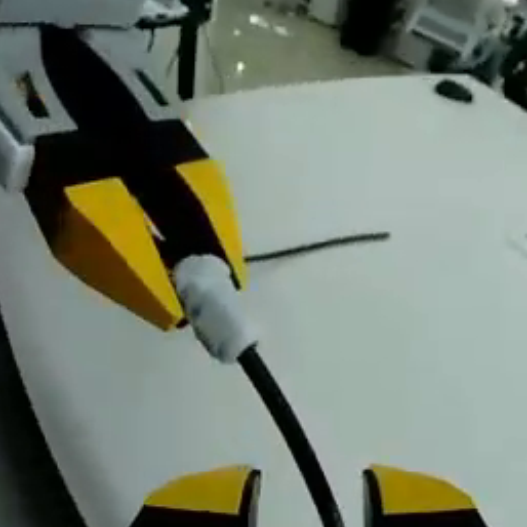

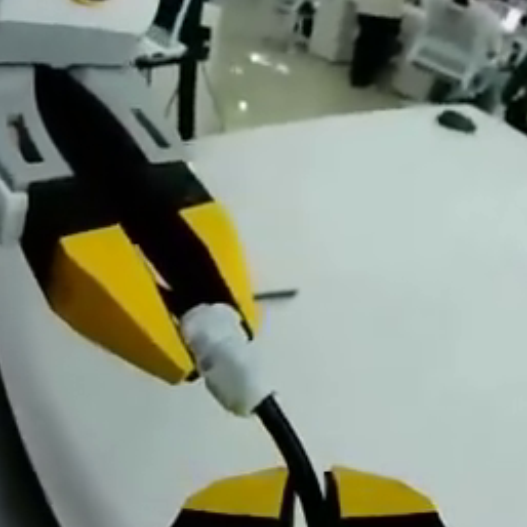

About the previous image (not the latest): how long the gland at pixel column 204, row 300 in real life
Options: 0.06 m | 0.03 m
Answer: 0.03 m
